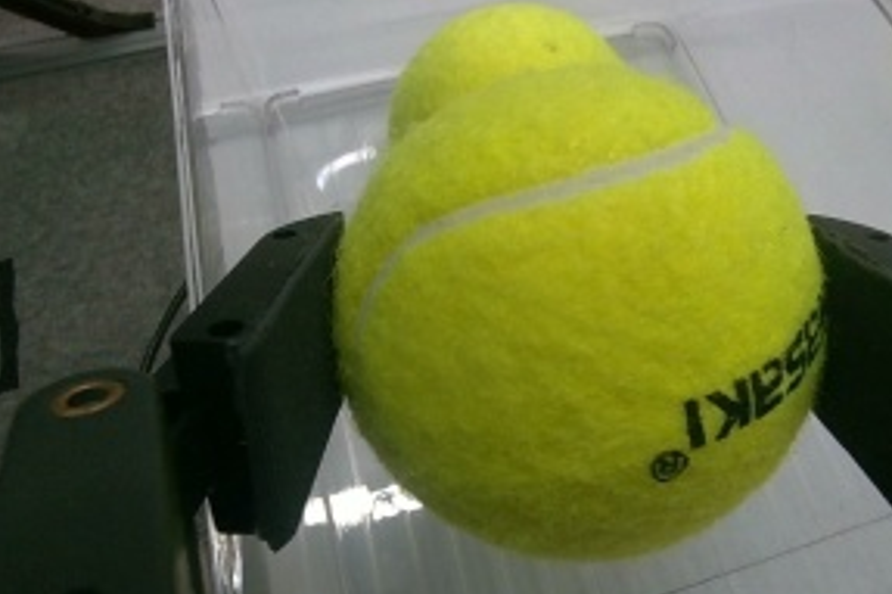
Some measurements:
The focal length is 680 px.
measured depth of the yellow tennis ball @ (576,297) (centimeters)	7.7
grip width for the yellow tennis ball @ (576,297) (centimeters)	6.7
